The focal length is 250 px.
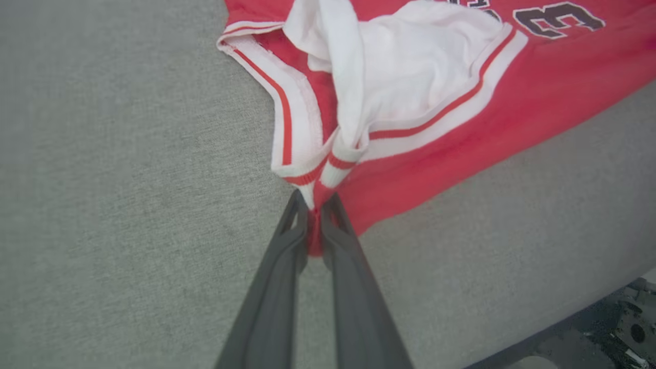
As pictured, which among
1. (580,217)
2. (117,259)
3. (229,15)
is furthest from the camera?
(229,15)

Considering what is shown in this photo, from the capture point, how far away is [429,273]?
0.491 ft

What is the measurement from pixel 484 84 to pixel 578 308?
6.03 inches

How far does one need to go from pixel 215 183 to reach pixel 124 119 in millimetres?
82

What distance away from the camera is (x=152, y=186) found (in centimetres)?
15.5

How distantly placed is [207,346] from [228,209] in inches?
3.01

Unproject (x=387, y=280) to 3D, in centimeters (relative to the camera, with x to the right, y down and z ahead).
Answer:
(3.5, 6.2, 14.9)

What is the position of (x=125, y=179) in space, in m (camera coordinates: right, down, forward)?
(-0.128, 0.002, 0.155)

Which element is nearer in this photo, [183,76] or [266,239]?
[266,239]

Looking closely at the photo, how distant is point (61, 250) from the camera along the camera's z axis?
0.467 feet

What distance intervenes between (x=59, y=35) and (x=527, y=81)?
1.230ft

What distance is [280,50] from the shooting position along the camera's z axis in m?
0.18

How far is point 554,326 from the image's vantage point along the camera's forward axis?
0.14 meters

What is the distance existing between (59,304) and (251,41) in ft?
0.68

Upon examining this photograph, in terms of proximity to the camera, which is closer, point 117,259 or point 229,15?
point 117,259

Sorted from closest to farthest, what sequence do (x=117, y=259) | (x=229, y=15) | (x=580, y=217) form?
(x=117, y=259), (x=580, y=217), (x=229, y=15)

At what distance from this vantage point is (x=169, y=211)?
151mm

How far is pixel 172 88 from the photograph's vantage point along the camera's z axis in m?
0.17

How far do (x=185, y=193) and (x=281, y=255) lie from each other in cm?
11.2

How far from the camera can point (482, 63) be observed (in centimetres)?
16.1

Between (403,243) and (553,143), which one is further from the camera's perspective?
(553,143)

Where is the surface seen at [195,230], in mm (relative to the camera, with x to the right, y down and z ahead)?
(-79, 33, 149)

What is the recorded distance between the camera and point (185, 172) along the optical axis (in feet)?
0.52
